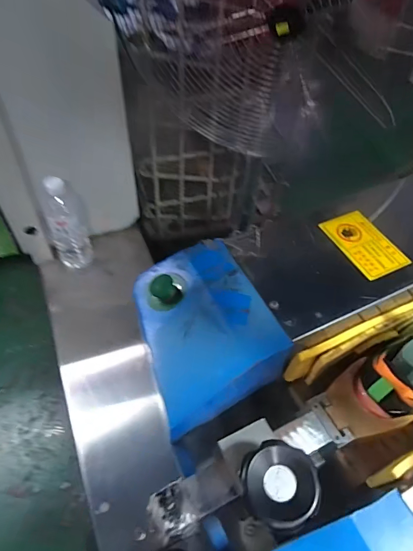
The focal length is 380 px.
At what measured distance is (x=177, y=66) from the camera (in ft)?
3.49

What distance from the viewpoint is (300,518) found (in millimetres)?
345

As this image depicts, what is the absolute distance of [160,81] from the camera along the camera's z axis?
1.10 m

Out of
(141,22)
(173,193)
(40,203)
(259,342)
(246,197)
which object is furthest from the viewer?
(173,193)

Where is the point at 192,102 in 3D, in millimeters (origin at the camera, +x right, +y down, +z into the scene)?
(-42, -510, 1132)

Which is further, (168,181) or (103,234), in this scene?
(168,181)

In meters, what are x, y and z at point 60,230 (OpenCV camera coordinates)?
(-0.274, -0.084, 0.719)

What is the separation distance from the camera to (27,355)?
71.2 centimetres

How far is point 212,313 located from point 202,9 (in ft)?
3.04

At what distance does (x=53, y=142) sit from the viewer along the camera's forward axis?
0.68 m

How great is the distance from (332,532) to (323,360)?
182 mm

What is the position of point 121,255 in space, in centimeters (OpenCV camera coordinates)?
(-18.7, -4.4, 84.7)

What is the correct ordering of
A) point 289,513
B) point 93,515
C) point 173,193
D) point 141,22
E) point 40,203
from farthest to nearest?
point 173,193, point 141,22, point 40,203, point 93,515, point 289,513

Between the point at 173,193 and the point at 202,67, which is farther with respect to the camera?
the point at 173,193

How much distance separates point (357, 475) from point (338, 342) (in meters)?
0.16

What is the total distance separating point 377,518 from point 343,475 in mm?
109

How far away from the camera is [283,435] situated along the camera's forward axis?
0.43 meters

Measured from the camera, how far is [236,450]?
408mm

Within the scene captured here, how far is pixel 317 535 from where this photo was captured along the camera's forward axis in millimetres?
364

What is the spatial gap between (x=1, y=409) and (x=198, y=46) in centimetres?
100.9

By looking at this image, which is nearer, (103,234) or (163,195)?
(103,234)

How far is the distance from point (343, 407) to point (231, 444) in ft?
0.48

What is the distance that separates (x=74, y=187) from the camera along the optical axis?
2.419ft
